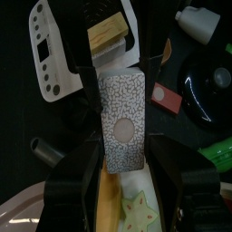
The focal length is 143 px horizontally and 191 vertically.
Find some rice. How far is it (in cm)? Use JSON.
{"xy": [122, 127], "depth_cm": 12.3}
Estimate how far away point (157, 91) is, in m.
0.238
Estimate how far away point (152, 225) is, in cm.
19.8
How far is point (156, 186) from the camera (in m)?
0.111
